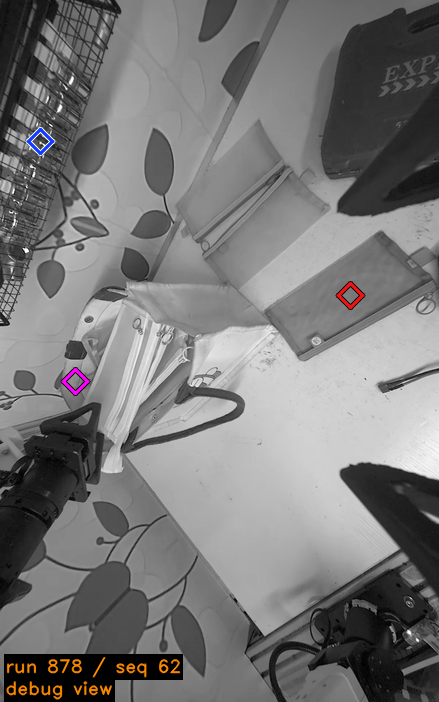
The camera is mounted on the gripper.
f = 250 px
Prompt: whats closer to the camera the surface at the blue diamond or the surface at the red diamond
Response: the surface at the blue diamond

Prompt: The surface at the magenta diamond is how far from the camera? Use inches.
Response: 19.0 in

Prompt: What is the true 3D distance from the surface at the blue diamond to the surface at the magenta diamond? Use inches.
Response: 14.6 in

